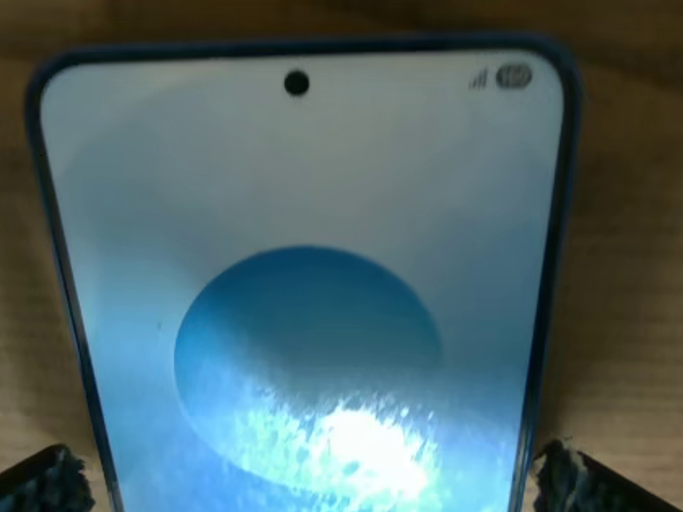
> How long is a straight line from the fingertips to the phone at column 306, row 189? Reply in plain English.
I'd put it at 0.052 meters.
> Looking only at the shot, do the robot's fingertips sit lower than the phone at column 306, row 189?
Yes.
